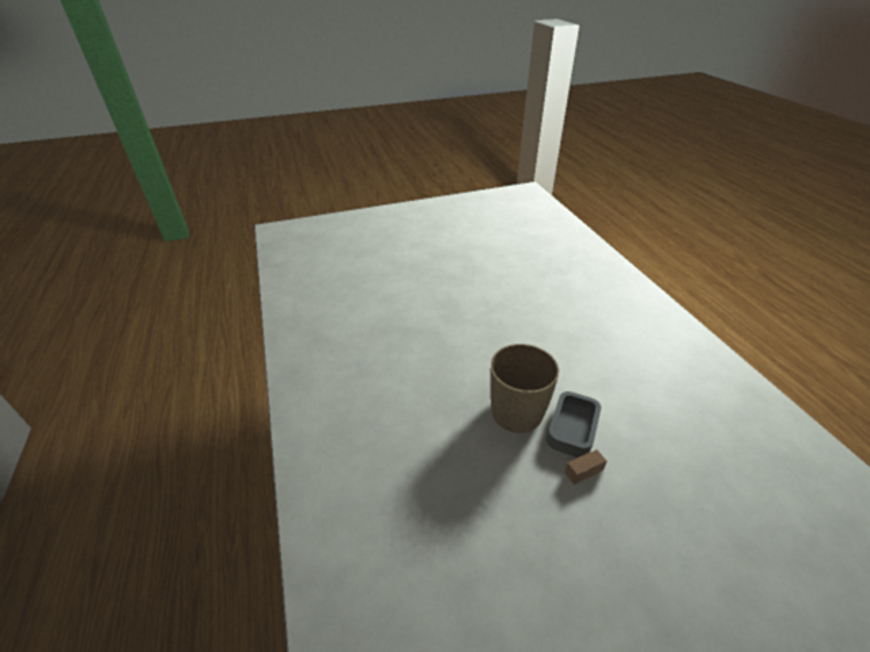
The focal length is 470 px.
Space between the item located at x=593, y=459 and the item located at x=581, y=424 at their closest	0.3 inches
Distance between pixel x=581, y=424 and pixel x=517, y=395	5.4 inches
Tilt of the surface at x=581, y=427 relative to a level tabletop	1°
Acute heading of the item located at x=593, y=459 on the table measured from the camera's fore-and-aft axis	65°
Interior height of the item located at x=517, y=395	3.9 inches
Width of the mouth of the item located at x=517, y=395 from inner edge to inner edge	3.6 inches
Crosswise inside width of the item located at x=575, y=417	1.9 inches
